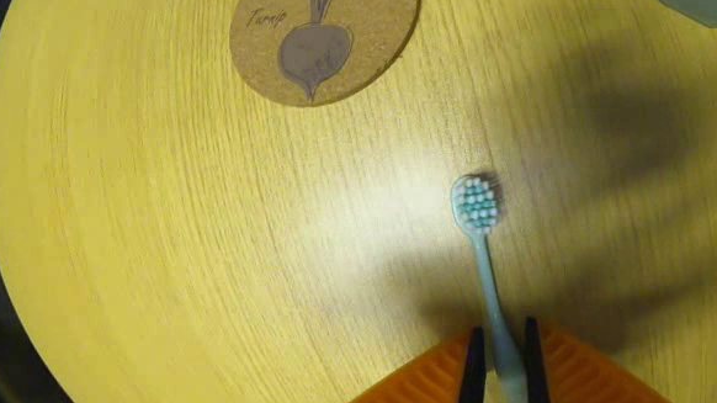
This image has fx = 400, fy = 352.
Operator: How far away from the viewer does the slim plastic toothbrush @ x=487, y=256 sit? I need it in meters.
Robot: Roughly 0.130 m.
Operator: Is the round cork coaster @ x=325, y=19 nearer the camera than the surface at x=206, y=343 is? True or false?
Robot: true
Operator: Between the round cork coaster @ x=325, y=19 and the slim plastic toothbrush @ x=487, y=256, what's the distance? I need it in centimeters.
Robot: ~11.7 cm
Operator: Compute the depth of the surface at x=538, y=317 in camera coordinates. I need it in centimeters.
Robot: Somewhere near 12.8 cm.
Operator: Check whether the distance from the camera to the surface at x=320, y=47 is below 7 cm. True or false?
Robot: false
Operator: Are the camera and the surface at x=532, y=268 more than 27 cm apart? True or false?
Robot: false
